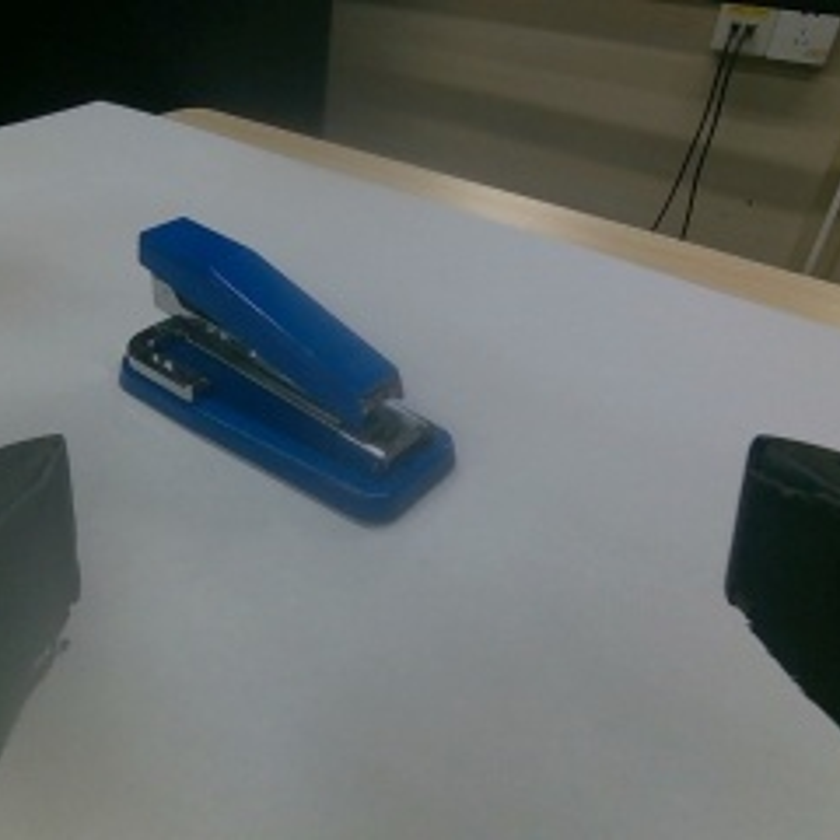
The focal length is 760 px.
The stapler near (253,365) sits 273 millimeters from the camera.
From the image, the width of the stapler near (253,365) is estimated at 58 millimeters.
